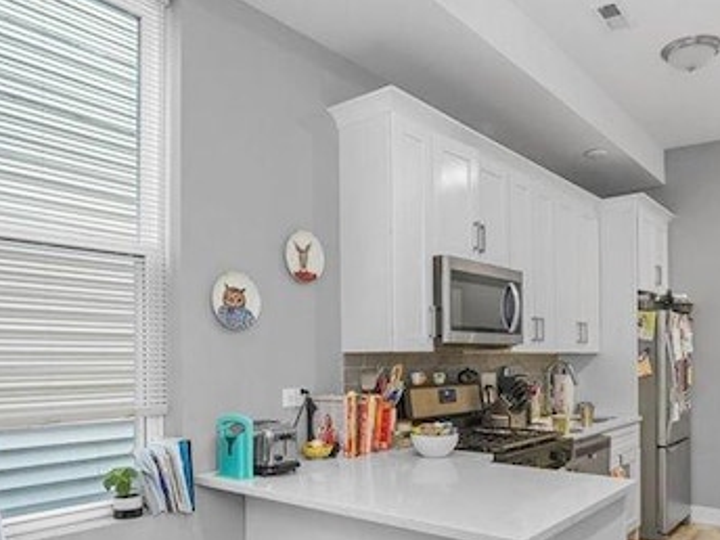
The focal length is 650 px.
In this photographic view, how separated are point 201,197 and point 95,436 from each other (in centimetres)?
94

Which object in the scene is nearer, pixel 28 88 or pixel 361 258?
pixel 28 88

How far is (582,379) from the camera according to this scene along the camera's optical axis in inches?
187

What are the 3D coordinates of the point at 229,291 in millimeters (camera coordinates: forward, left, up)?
(2579, 495, -98)

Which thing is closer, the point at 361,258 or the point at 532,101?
the point at 361,258

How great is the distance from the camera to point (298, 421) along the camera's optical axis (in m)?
2.82

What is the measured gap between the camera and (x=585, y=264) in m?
4.59

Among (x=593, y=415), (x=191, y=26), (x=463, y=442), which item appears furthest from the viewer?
(x=593, y=415)

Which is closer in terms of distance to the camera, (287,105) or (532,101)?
(287,105)

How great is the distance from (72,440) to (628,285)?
3.78 metres

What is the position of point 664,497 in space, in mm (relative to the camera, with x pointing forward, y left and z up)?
(4225, -2115, -1575)

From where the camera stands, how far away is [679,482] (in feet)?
14.7

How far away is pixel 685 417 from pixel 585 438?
1689 mm

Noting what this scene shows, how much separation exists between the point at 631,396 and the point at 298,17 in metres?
3.30

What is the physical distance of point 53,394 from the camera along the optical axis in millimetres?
2196

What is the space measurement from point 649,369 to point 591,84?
1996mm

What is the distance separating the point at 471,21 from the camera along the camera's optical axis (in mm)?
2921

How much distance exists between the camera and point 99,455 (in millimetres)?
2296

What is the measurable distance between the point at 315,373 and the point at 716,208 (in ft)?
12.4

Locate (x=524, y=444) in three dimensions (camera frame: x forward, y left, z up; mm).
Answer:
(3074, -809, -861)

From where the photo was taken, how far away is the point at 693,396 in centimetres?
492

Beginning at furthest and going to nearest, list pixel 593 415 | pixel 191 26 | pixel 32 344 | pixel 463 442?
pixel 593 415 → pixel 463 442 → pixel 191 26 → pixel 32 344

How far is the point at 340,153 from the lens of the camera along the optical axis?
3159 millimetres
